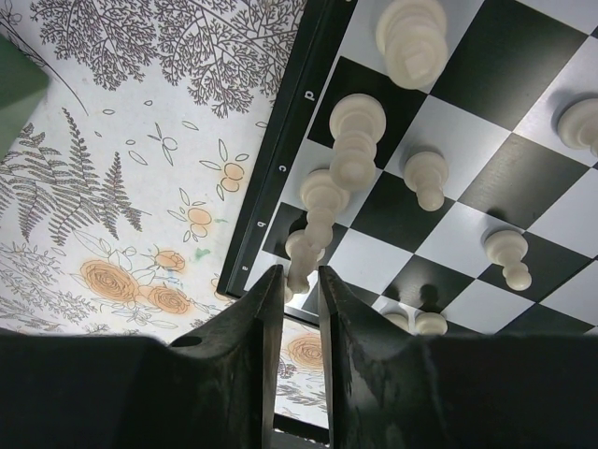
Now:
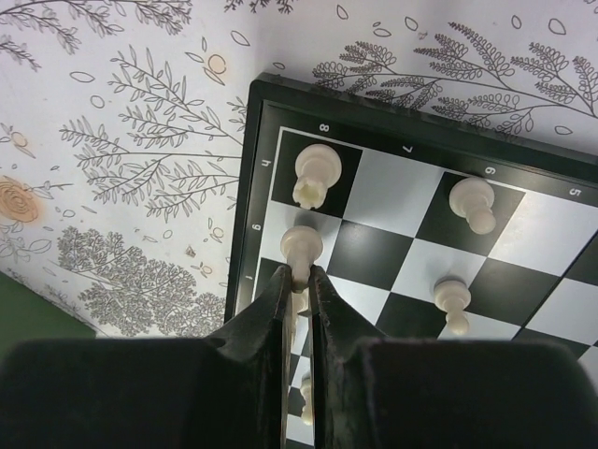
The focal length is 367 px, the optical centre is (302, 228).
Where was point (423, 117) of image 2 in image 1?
out of view
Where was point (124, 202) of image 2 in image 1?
out of view
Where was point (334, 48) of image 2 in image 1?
out of view
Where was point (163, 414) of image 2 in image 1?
on the gripper
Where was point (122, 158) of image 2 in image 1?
out of view
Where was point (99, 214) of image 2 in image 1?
out of view
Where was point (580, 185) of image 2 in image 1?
out of view
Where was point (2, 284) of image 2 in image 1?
out of view
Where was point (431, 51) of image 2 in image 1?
out of view
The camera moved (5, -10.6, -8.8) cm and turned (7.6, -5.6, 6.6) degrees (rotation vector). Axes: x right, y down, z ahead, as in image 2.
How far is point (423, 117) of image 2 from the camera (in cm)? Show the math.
In image 1: out of view, so can't triangulate
Depth by eye ≈ 13.4 cm
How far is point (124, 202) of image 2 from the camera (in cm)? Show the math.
In image 1: out of view, so can't triangulate
Depth by eye ≈ 19.4 cm
